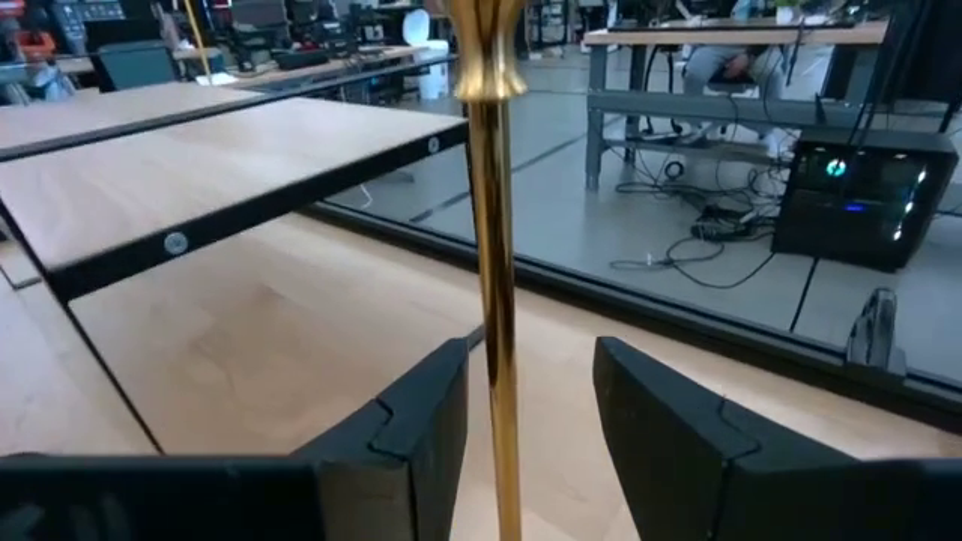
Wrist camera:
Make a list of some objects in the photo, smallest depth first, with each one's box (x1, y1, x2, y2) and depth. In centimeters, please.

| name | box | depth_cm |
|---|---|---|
| black metal bracket | [48, 123, 467, 301] | 14.9 |
| wooden desk | [0, 99, 464, 270] | 19.1 |
| wooden desk | [0, 280, 152, 455] | 30.9 |
| wooden desk | [75, 216, 962, 541] | 34.8 |
| wooden desk | [0, 83, 256, 149] | 39.4 |
| office chair | [92, 41, 179, 93] | 177.2 |
| black computer tower | [773, 129, 957, 272] | 182.8 |
| wooden desk | [585, 18, 887, 45] | 201.8 |
| black cable | [609, 233, 776, 290] | 206.3 |
| wooden desk | [227, 47, 424, 89] | 221.7 |

